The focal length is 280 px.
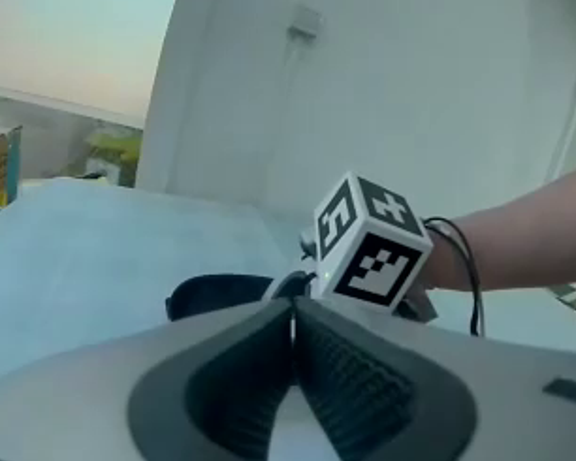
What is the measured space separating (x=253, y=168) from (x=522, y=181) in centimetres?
153.8

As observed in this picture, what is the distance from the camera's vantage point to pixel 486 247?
0.22 m

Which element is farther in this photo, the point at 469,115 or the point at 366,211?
the point at 469,115

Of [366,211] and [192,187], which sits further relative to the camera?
[192,187]

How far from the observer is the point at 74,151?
115.3 centimetres

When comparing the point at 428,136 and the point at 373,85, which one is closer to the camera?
the point at 373,85

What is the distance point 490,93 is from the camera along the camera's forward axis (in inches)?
38.50

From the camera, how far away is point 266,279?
377 mm

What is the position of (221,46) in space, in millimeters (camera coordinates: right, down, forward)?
(-189, -495, 654)

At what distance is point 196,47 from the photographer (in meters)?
0.63

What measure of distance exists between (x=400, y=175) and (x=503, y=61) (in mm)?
739

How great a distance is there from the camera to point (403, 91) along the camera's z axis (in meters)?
0.87

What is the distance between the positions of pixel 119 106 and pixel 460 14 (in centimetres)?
138.6

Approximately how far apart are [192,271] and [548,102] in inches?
74.62

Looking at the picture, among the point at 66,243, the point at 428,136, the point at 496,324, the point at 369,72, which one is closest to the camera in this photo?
the point at 66,243

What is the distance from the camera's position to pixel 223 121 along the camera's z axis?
77.0 cm

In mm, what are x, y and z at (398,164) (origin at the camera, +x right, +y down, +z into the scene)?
(422, -240, 1018)

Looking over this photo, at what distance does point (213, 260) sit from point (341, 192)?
0.916ft

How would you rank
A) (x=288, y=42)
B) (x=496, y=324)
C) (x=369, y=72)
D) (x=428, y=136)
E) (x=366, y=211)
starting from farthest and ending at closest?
(x=428, y=136) > (x=369, y=72) > (x=288, y=42) > (x=496, y=324) > (x=366, y=211)

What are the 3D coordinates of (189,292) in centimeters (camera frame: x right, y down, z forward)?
(-11.0, 7.2, 31.8)

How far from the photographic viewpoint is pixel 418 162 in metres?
1.04

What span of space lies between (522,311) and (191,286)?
26.75 inches

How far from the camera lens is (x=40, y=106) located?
86.2cm
